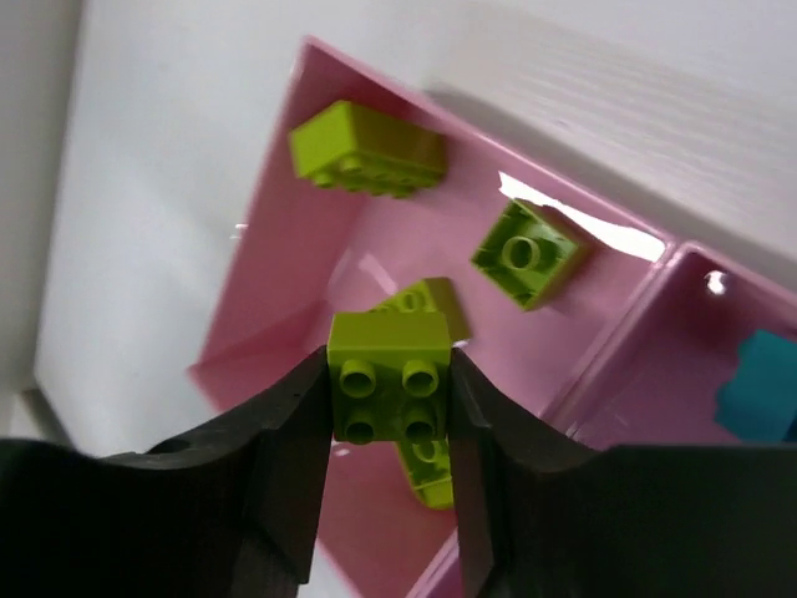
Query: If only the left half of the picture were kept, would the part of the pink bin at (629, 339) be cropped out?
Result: yes
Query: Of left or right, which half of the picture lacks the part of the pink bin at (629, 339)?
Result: left
